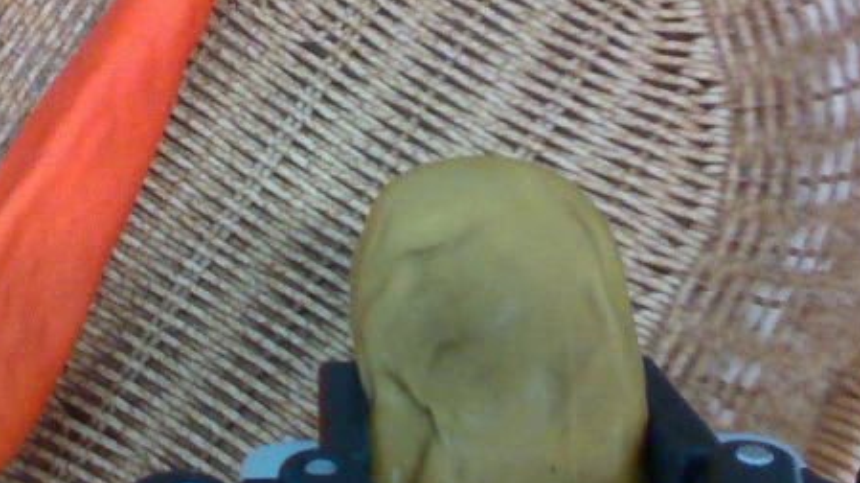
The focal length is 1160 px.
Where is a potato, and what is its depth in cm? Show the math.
Pixel: (498, 357)
Endpoints: (369, 394), (641, 367)
Apparent size = sqrt((641 - 369)^2 + (394 - 367)^2) = 273 px
Physical size: about 4.0 cm
Depth = focal length * physical size / apparent size = 1160 * 4.0 / 273 = 17.0 cm
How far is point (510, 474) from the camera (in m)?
0.160
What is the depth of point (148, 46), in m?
0.301
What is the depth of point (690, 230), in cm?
30.2
